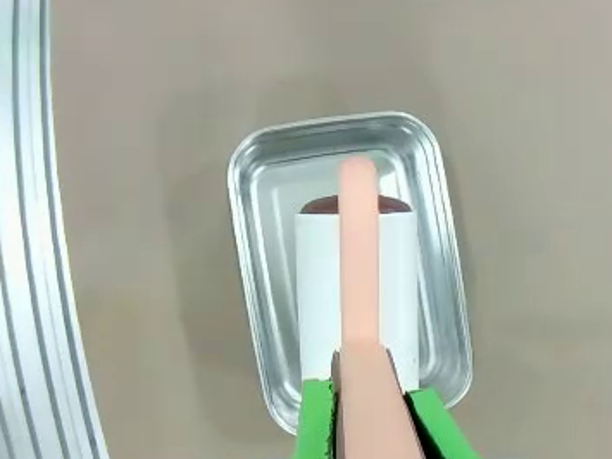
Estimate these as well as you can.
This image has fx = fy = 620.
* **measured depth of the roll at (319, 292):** 20.0 cm
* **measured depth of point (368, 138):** 38.9 cm
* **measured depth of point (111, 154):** 41.2 cm
